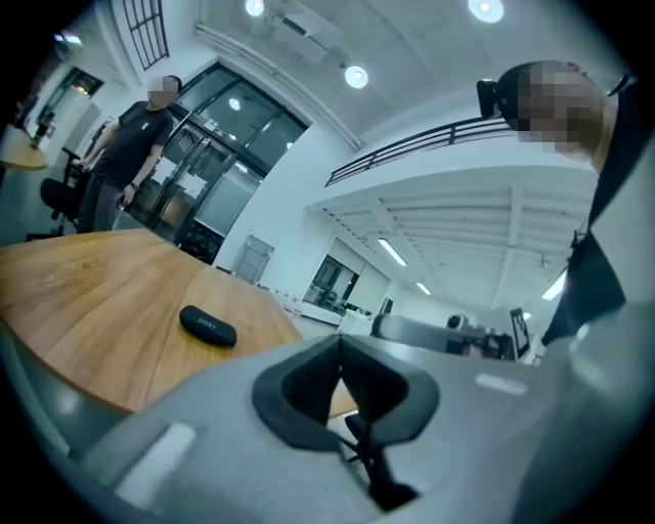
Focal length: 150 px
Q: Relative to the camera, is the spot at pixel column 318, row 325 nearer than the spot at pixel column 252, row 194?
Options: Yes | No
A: No
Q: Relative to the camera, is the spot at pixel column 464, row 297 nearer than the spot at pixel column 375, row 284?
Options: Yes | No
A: Yes
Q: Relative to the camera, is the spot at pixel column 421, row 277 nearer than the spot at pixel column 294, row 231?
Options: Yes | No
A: No
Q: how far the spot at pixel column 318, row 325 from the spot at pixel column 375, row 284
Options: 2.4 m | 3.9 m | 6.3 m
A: 2.4 m
